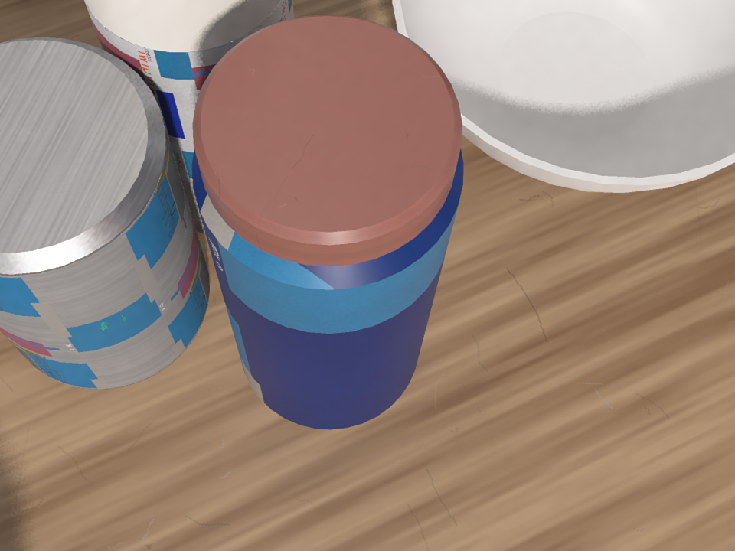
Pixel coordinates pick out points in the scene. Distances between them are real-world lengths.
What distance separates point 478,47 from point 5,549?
0.867ft

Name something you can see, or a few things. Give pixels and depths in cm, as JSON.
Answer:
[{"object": "can", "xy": [92, 220], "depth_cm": 24.3}]

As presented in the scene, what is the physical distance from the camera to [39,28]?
400 millimetres

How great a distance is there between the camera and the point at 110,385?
331 mm

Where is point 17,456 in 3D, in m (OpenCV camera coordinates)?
(-0.121, 0.063, 0.328)

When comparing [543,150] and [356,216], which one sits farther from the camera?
[543,150]

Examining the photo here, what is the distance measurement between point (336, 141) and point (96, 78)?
91mm

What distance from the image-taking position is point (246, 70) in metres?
0.212

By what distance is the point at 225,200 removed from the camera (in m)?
0.201

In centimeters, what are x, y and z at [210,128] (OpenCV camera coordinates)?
(-3.4, -3.2, 20.6)

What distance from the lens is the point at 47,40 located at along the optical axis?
0.265 m

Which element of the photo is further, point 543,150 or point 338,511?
point 543,150

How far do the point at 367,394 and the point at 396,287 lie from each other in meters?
0.083

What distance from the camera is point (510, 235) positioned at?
1.209ft

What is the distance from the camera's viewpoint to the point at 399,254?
21.4cm

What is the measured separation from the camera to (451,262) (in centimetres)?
36.3

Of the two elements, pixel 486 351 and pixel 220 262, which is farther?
pixel 486 351

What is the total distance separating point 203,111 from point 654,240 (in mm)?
221
